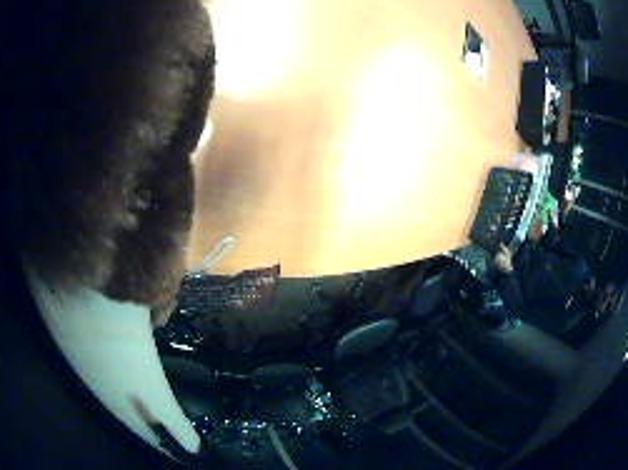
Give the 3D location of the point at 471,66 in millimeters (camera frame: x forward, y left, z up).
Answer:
(255, -442, 431)

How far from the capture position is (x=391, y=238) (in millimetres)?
478

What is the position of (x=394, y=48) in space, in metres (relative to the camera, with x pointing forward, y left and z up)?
(0.211, -0.144, 0.337)

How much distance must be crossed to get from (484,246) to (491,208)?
16.3 centimetres

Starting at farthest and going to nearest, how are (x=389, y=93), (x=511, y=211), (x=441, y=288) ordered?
(x=441, y=288), (x=511, y=211), (x=389, y=93)

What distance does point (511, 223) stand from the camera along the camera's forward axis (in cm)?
57.2

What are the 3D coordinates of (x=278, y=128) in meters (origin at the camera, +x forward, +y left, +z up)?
(0.259, 0.060, 0.159)

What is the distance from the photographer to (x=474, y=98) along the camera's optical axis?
0.318 metres

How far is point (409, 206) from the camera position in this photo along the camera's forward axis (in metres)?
0.437

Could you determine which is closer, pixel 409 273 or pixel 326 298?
pixel 326 298

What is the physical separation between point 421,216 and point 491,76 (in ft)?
1.831

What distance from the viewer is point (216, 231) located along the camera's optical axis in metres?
0.330

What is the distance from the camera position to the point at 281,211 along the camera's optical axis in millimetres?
343

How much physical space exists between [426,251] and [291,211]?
0.483 meters

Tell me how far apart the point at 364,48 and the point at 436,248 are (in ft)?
2.140

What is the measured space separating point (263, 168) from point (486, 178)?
0.795m

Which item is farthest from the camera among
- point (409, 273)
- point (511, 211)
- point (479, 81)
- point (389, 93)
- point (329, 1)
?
point (409, 273)

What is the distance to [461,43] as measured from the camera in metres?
0.211

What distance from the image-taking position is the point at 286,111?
24.6 centimetres

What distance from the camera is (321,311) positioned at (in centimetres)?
181.1

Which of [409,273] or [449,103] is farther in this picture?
[409,273]

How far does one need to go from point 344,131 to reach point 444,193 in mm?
383

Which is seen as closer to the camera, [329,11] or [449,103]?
[329,11]
